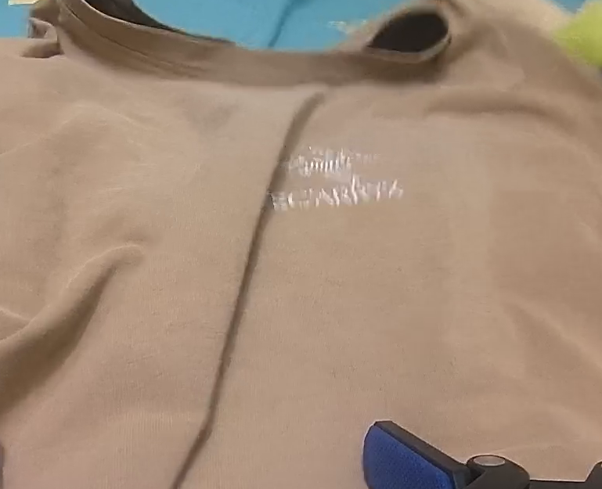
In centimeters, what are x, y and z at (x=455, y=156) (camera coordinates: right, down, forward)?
(7.3, -4.1, 26.8)

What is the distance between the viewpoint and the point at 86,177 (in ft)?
0.697

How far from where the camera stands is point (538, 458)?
14.7 cm

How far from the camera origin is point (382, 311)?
187 millimetres

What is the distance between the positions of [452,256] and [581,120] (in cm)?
16.0

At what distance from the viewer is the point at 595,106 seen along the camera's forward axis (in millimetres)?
315

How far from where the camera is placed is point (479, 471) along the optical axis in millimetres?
100

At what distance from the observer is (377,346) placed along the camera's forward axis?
175 mm

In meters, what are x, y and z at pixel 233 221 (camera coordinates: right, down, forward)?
(-0.023, -0.008, 0.200)

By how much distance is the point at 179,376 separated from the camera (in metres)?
0.153

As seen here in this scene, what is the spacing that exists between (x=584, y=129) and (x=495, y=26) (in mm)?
100

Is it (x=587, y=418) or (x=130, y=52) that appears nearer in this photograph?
(x=587, y=418)

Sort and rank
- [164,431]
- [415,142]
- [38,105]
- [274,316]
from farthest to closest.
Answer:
[415,142] > [38,105] > [274,316] > [164,431]

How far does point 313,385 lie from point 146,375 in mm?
46

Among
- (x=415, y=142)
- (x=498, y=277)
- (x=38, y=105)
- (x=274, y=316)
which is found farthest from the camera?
(x=415, y=142)

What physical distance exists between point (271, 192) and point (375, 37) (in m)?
0.167

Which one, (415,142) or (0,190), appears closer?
(0,190)

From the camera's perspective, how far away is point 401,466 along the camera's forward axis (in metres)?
0.122

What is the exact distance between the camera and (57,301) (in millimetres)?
167

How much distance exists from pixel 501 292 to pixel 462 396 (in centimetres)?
4.9

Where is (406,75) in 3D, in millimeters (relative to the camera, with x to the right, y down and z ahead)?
(66, -101, 341)

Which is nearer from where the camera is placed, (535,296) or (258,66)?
(535,296)

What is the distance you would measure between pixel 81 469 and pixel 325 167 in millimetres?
167
